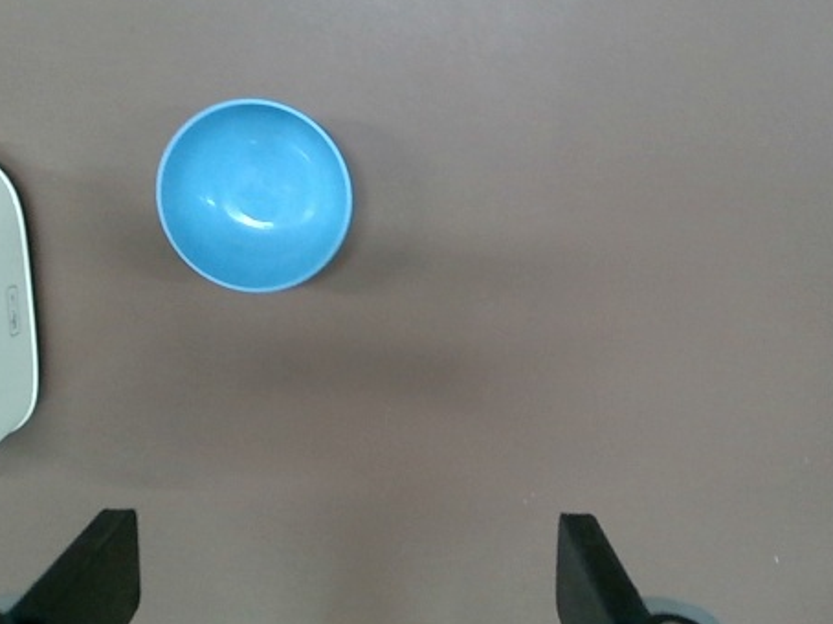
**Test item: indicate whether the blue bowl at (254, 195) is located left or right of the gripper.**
Left

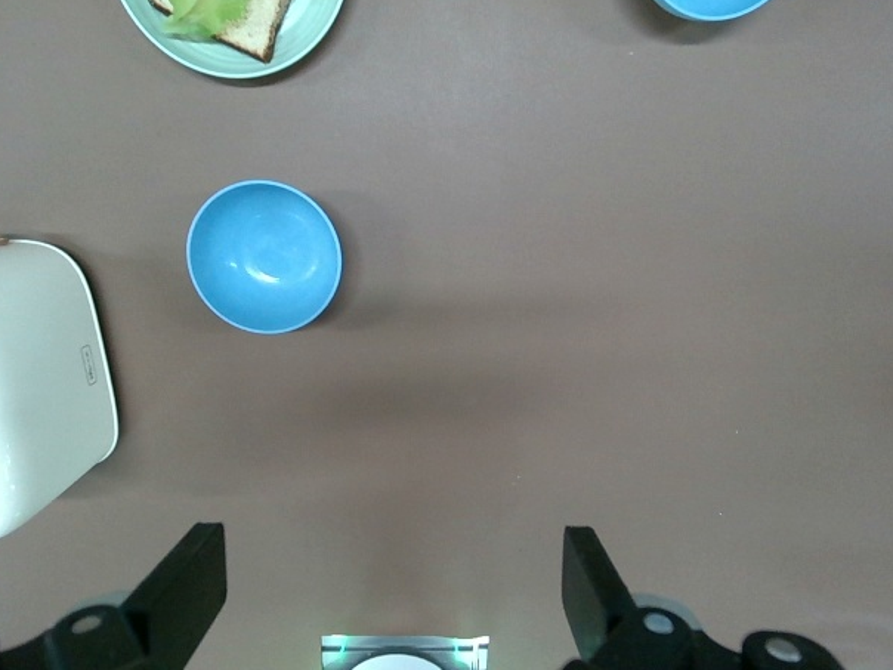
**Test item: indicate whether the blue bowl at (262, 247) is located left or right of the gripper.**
Left

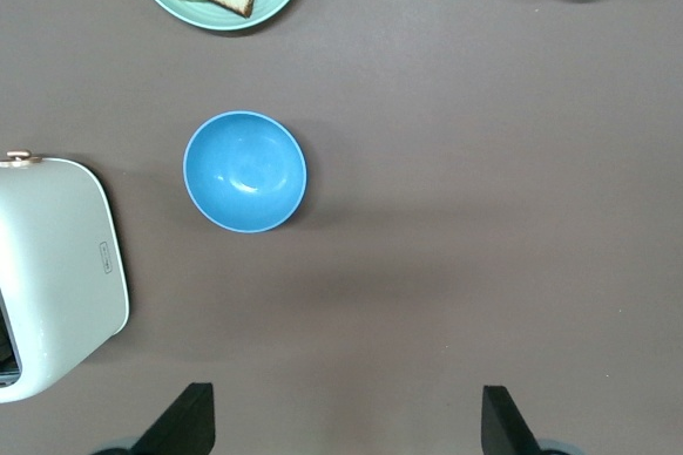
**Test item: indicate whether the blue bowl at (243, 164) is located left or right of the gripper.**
Left

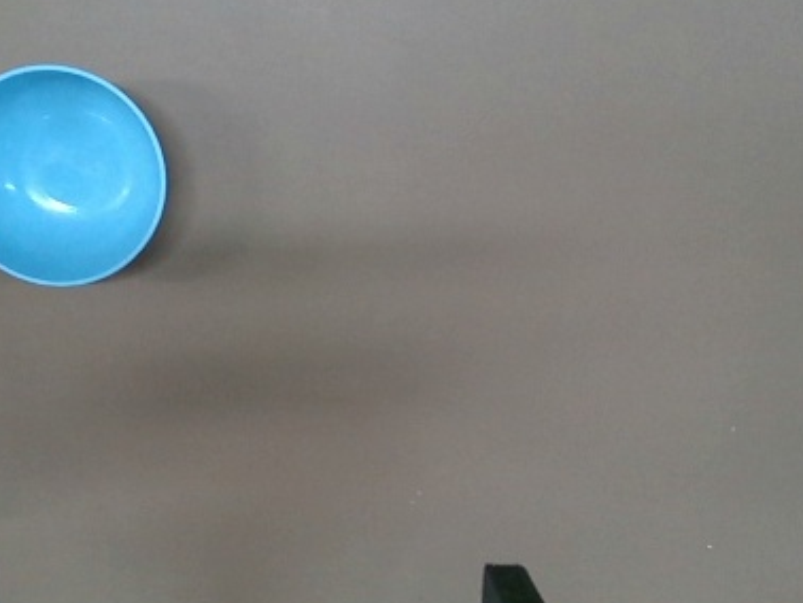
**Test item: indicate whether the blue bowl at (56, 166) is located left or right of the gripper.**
Left

